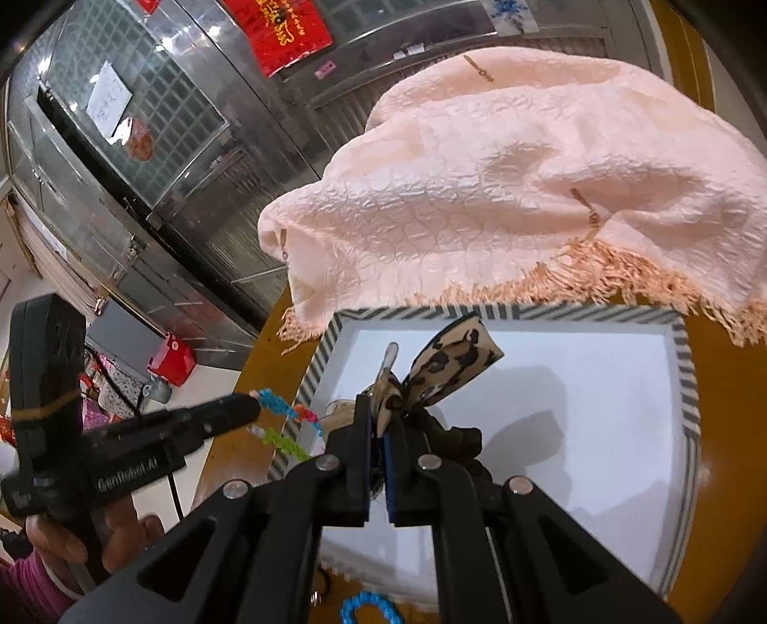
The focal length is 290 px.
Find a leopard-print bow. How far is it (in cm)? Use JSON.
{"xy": [461, 349], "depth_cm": 11.8}
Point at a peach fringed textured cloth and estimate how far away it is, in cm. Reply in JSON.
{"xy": [504, 174], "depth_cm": 23.3}
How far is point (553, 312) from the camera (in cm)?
19.6
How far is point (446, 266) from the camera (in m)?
0.315
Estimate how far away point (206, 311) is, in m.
1.395
